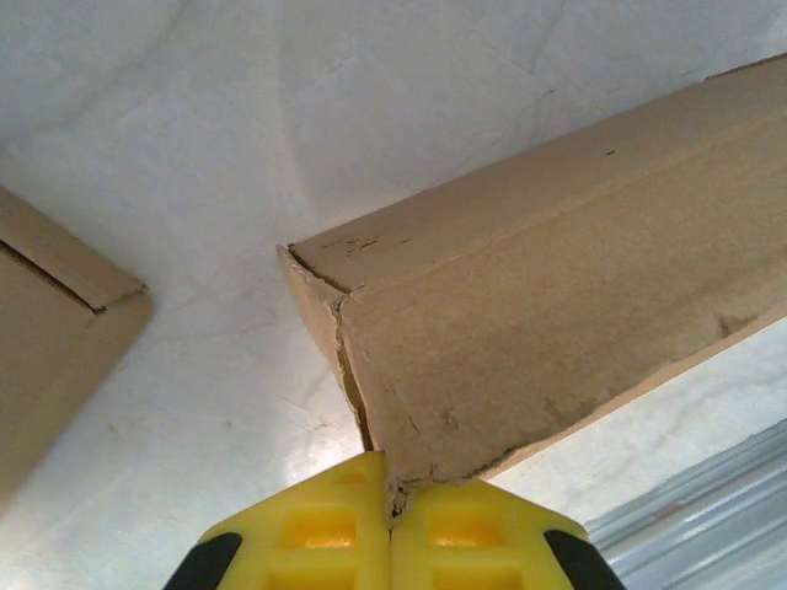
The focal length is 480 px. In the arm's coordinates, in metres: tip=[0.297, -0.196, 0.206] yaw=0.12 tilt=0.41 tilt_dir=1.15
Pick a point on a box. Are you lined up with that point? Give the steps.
Box: at (71, 310)
Spot straight below the gripper: (316, 326)
Gap right in the picture ≈ -0.103 m
Gap up in the picture ≈ 0.021 m
Picture right, in the arm's axes = (cos(yaw), sin(yaw)) = (cos(0.12), sin(0.12)) = (0.993, 0.120)
Picture up, in the arm's axes = (-sin(yaw), cos(yaw)) = (-0.120, 0.993)
Move = gap right × picture right + gap up × picture up = -0.103 × (0.993, 0.120) + 0.021 × (-0.120, 0.993) = (-0.105, 0.008) m
Target = tip + move = (0.297, -0.196) + (-0.105, 0.008) = (0.192, -0.188) m
Length of the move = √((-0.105)² + 0.008²) = 0.105 m
Lined up (within 0.02 m)? 0.105 ≥ 0.02, so no
